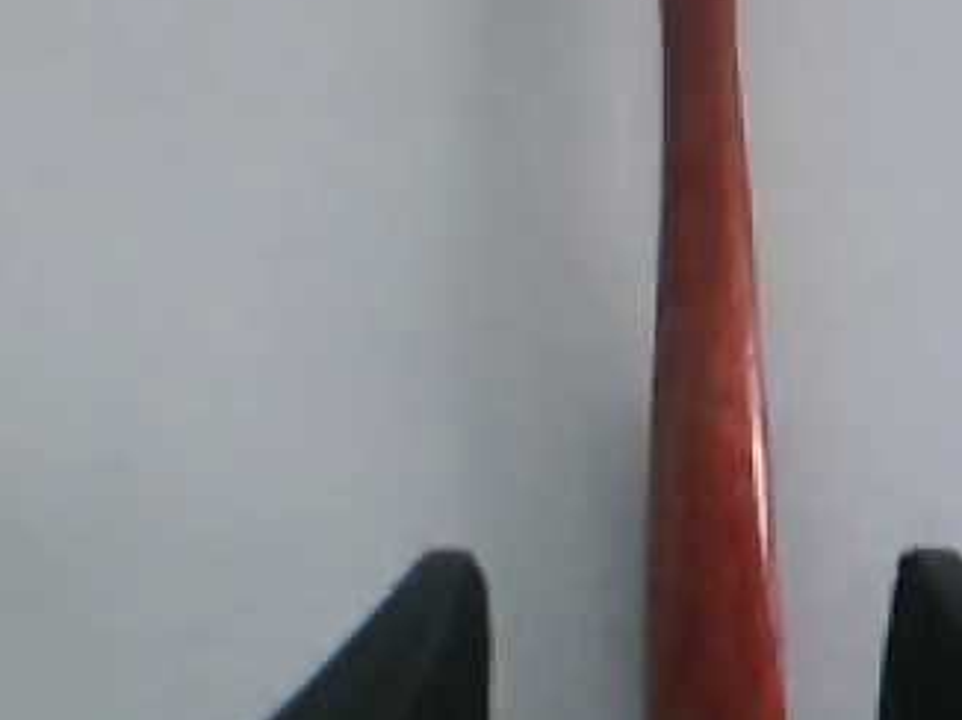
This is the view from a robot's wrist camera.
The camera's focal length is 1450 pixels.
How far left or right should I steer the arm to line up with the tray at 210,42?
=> 58 millimetres left
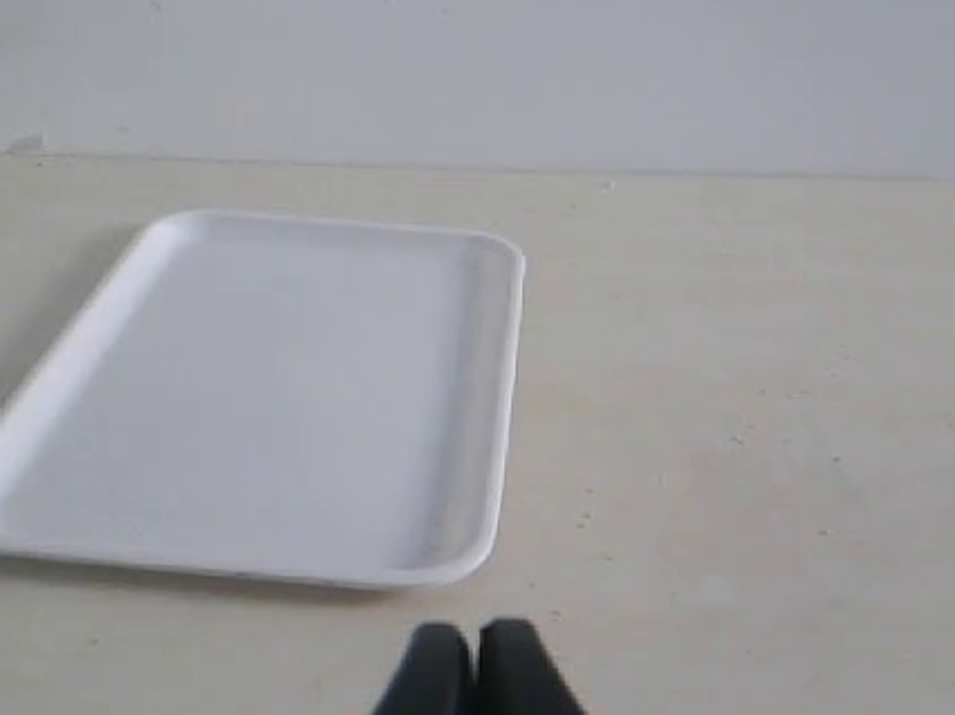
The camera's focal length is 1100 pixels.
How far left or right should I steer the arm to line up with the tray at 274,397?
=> 83 millimetres left
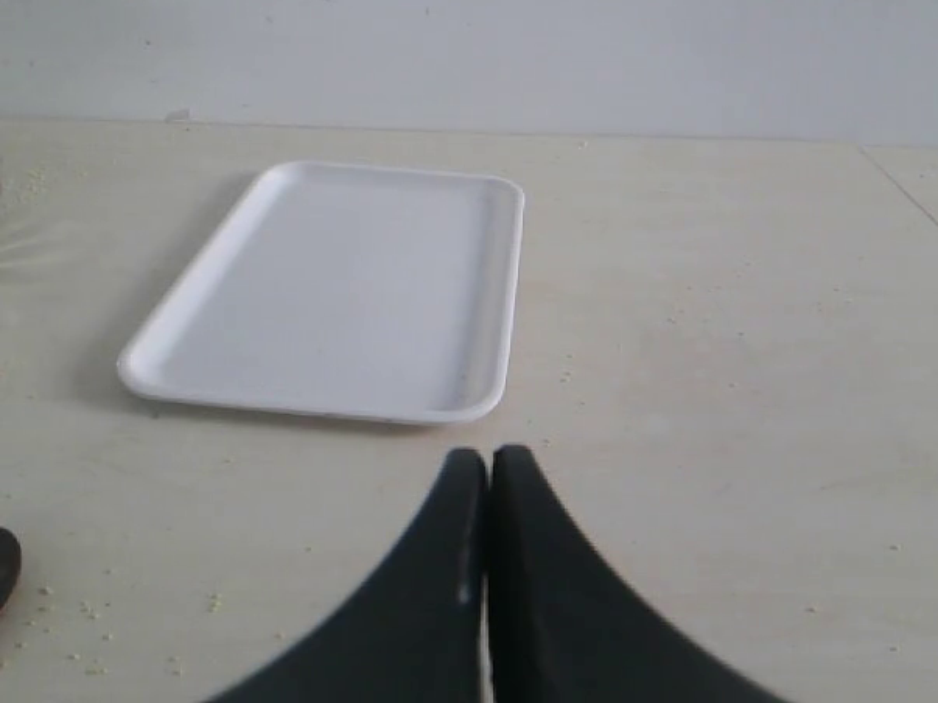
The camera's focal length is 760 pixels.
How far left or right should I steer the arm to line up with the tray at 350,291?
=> 83 millimetres left
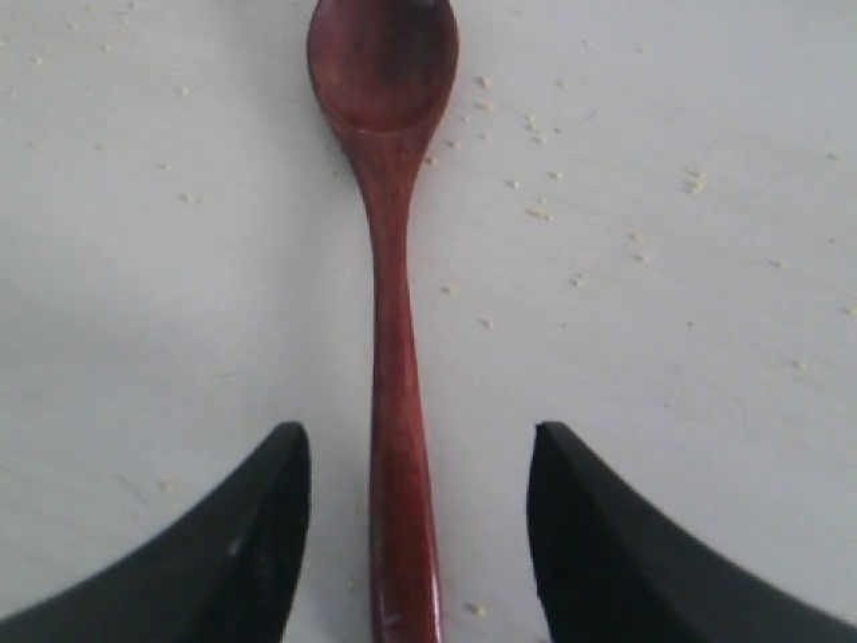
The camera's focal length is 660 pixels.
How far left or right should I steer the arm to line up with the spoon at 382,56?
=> 10 millimetres left
